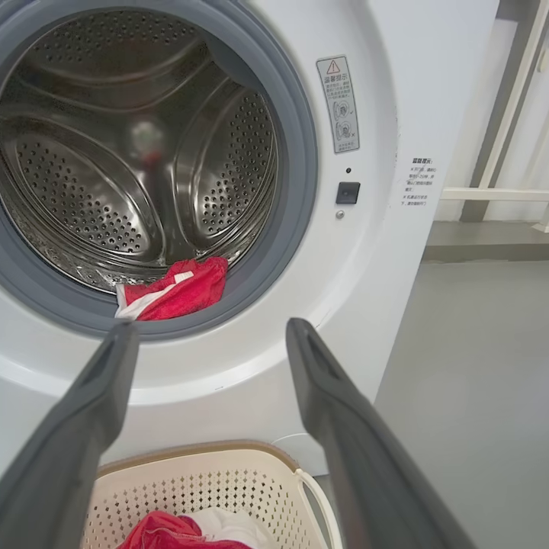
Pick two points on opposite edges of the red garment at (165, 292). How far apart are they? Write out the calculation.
Actual size: about 12.6 cm
Edges: (118, 308), (225, 274)
Size in pixels = sqrt((225 - 118)^2 + (308 - 274)^2) = 112 px
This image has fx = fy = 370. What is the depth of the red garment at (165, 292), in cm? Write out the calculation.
Distance from the camera = focal length * actual size / size in pixels = 370 * 12.6 / 112 = 41.6 cm
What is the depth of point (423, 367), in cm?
85.3
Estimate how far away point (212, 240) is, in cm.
73.6
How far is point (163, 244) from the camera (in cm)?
72.9
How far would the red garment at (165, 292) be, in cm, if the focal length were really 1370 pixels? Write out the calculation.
Distance from the camera = focal length * actual size / size in pixels = 1370 * 12.6 / 112 = 154.1 cm
